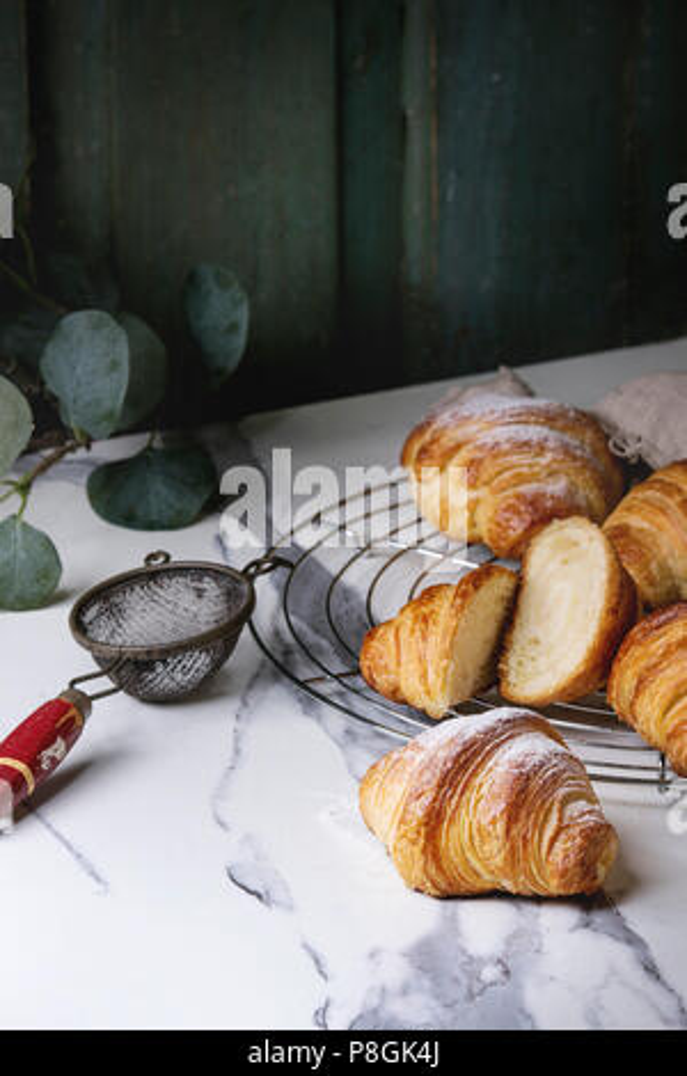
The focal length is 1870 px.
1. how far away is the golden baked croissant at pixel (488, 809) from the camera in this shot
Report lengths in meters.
0.796m
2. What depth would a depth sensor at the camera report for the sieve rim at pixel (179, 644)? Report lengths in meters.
0.916m
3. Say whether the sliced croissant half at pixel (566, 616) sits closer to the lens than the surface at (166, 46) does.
yes
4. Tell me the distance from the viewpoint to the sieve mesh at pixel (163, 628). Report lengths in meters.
0.978m
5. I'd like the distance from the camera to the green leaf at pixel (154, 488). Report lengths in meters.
1.188m
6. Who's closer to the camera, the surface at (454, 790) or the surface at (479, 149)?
the surface at (454, 790)
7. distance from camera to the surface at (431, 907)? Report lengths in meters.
0.808m
